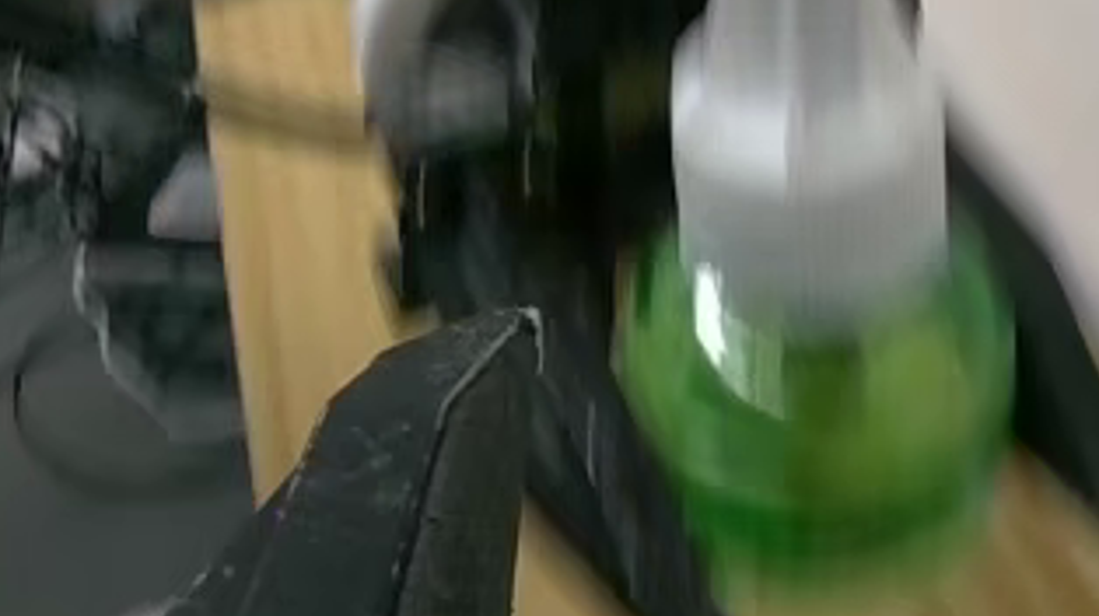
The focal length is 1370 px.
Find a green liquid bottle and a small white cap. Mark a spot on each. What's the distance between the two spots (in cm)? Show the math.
Green liquid bottle: at (817, 337), depth ~ 13.0 cm
Small white cap: at (810, 127), depth ~ 11.4 cm
Difference across the image ~ 1.9 cm
Depth difference = 13.0 - 11.4 = 1.6 cm
Total distance = sqrt(difference across the image**2 + depth difference**2) = sqrt(1.9**2 + 1.6**2) = 2.5 cm
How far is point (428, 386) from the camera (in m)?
0.086
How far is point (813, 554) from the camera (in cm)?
14.1
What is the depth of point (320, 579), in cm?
6.7
